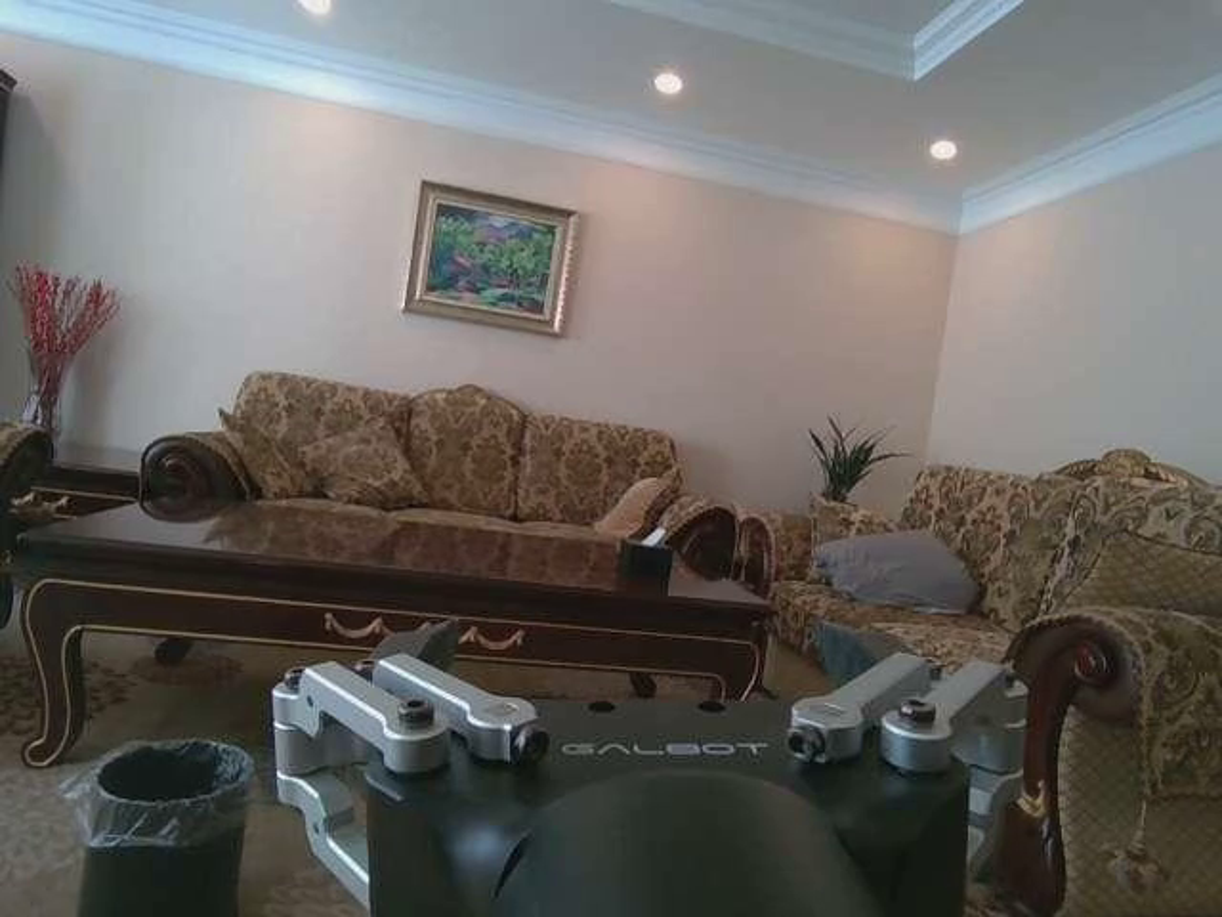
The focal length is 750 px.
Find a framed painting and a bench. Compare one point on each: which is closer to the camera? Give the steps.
Framed painting: at (489, 260), depth ≈ 376.2 cm
Bench: at (384, 574), depth ≈ 168.8 cm
Compare the depths: 168.8 < 376.2
Closer: bench
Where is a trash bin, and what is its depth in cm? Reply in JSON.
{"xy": [161, 824], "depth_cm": 106.2}
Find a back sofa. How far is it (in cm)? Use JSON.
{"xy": [430, 461], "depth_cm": 344.5}
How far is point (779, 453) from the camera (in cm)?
412.3
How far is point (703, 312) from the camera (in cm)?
400.3
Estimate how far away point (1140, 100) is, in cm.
306.4
